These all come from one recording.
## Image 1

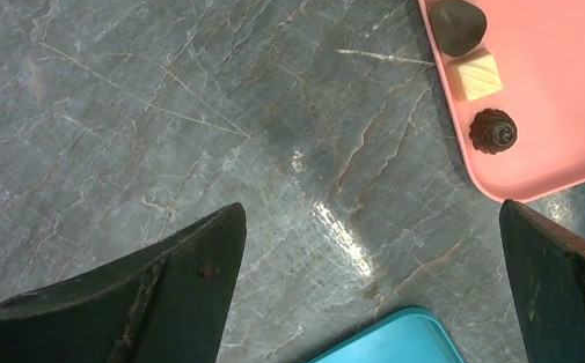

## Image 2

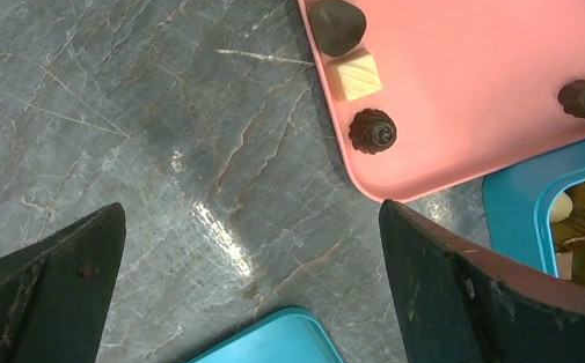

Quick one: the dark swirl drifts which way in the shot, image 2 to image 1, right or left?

right

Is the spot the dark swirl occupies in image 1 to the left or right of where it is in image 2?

right

